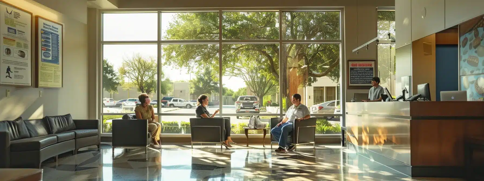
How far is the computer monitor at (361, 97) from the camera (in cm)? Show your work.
Edge pixels: (352, 98), (368, 98)
Physical size ≈ 36.6 cm
Apparent size = 368 − 352 = 16 px
Focal length ≈ 360 px
Distance = focal length × physical size ÷ apparent size = 360 × 36.6 ÷ 16 = 823.5 cm
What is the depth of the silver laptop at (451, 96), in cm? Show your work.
Edge pixels: (440, 95), (466, 95)
Physical size ≈ 38.8 cm
Apparent size = 466 − 440 = 26 px
Distance = focal length × physical size ÷ apparent size = 360 × 38.8 ÷ 26 = 537.2 cm
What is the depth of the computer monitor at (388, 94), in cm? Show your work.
Edge pixels: (386, 87), (387, 101)
Physical size ≈ 24.4 cm
Apparent size = √((387 − 386)² + (101 − 87)²) = 14 px
Distance = focal length × physical size ÷ apparent size = 360 × 24.4 ÷ 14 = 627.4 cm
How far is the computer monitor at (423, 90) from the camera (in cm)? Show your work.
Edge pixels: (424, 83), (424, 100)
Physical size ≈ 26.2 cm
Apparent size = 100 − 83 = 17 px
Distance = focal length × physical size ÷ apparent size = 360 × 26.2 ÷ 17 = 554.8 cm
